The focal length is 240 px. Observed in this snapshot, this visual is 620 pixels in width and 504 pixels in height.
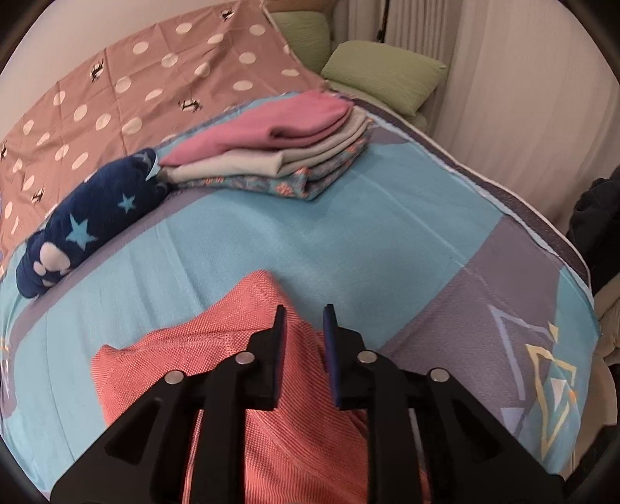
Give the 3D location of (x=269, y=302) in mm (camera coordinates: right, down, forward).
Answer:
(-27, 35, 164)

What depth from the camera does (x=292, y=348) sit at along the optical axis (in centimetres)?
13.5

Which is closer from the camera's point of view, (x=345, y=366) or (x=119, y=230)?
(x=345, y=366)

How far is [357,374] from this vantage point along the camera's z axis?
0.242 ft

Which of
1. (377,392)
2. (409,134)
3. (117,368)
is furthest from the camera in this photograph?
(409,134)

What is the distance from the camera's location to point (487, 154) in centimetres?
73.0

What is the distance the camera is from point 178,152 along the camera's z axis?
27.8cm

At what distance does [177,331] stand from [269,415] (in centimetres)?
9.5

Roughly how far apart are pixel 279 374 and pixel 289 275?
125mm

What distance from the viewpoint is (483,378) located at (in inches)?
5.42

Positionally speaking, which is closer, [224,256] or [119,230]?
[224,256]

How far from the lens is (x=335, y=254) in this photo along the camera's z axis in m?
0.212

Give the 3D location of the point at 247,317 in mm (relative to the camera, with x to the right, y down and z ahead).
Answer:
(-42, 46, 161)

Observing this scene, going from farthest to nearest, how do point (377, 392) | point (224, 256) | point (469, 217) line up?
point (469, 217) > point (224, 256) > point (377, 392)

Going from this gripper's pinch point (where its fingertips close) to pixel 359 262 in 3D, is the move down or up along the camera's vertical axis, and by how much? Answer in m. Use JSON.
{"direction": "up", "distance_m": 0.026}

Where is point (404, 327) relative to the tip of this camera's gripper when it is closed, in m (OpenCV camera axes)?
(0.076, 0.024, 0.040)

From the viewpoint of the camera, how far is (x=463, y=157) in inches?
33.06

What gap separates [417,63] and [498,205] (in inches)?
25.53

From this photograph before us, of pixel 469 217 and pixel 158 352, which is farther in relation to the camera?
pixel 469 217

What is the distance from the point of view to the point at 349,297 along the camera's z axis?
0.187 metres

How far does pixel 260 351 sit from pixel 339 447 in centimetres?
7.6

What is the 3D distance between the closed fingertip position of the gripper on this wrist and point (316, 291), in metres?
0.061

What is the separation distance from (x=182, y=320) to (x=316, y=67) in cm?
117.4

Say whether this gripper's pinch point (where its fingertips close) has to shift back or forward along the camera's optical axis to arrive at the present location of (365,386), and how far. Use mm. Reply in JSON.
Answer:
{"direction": "back", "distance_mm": 62}

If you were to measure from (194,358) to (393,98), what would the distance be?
90.6 centimetres

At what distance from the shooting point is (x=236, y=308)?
0.551ft

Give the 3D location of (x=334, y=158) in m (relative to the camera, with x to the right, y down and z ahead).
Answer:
(0.032, -0.110, 0.266)
